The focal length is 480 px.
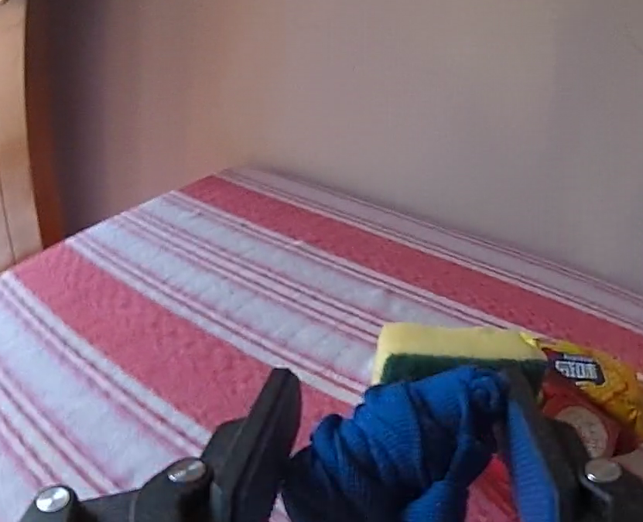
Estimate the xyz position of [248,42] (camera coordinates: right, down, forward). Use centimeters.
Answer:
(-8.3, -22.9, 46.7)

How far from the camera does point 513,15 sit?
327mm

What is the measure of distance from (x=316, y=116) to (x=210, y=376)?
1.004 ft

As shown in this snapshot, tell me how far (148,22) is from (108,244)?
1.164 ft

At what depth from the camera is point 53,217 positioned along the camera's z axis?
2.302 feet

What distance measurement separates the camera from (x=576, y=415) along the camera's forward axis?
7.09 inches

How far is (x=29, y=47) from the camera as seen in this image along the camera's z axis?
1.785 ft

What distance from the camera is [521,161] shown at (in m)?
0.37

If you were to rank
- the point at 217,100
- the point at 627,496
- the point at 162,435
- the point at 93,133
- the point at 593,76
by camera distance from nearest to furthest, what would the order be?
1. the point at 627,496
2. the point at 162,435
3. the point at 593,76
4. the point at 217,100
5. the point at 93,133

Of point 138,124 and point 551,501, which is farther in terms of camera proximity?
point 138,124

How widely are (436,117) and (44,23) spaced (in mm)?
588

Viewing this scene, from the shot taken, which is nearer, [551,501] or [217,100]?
[551,501]

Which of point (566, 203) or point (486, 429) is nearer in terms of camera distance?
point (486, 429)

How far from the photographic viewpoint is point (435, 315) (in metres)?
0.30

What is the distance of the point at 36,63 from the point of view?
1.889 ft

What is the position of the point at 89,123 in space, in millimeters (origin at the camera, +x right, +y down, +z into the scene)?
(-370, -210, 664)

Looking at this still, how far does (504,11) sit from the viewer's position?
12.95 inches

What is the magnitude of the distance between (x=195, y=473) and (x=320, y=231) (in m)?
0.32

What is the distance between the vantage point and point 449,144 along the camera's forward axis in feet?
1.31

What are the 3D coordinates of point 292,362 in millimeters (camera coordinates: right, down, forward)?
(-16, 53, 249)

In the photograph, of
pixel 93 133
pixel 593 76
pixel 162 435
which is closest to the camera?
pixel 162 435

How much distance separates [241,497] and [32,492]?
0.15m

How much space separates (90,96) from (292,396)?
2.301 ft
